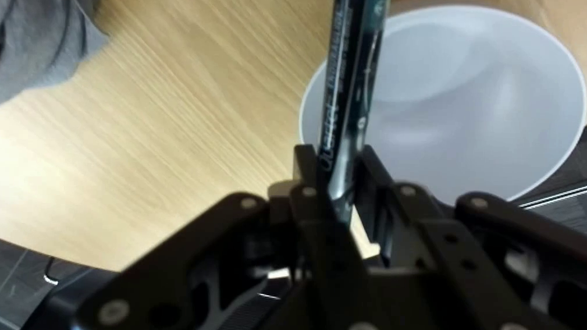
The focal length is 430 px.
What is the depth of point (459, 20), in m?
0.289
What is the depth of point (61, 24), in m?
0.291
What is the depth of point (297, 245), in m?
0.107
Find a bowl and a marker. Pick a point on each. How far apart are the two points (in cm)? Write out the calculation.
Bowl: pixel (467, 113), depth ≈ 32.9 cm
Marker: pixel (356, 49), depth ≈ 12.6 cm
Difference across the image ≈ 13.4 cm
Depth difference = 32.9 - 12.6 = 20.3 cm
Total distance = √(difference across the image² + depth difference²) = √(13.4² + 20.3²) = 24.3 cm
